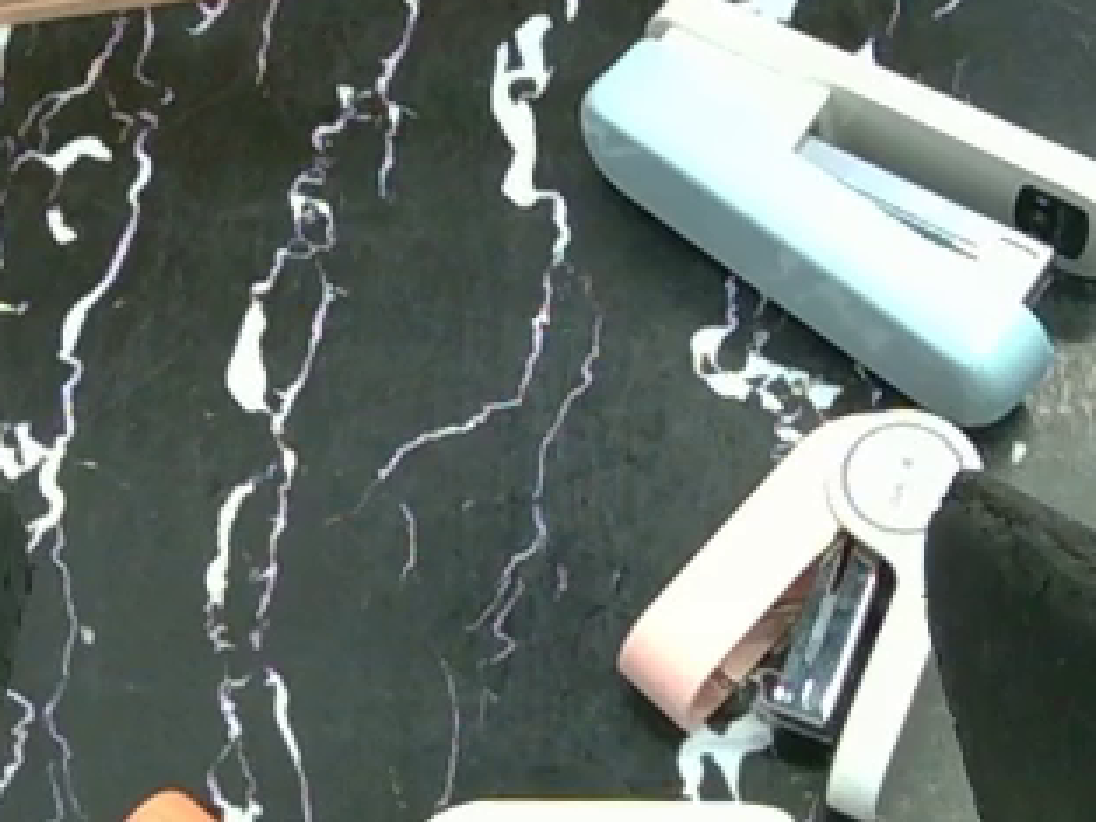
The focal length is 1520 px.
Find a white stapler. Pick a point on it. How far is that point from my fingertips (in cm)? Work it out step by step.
Where the fingertips would meet: pixel (469, 499), depth ≈ 14.9 cm
White stapler: pixel (877, 201), depth ≈ 28.6 cm
Forward = object depth - fingertip depth = 28.6 - 14.9 = 13.7 cm
Right of the fingertips ≈ 7.5 cm
Down from the fingertips ≈ -4.0 cm
Total distance = √(forward² + right² + down²) = √(13.7² + 7.5² + (-4.0)²) = 16.1 cm
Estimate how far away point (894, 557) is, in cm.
24.8
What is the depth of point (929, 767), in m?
0.256
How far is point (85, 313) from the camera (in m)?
0.339
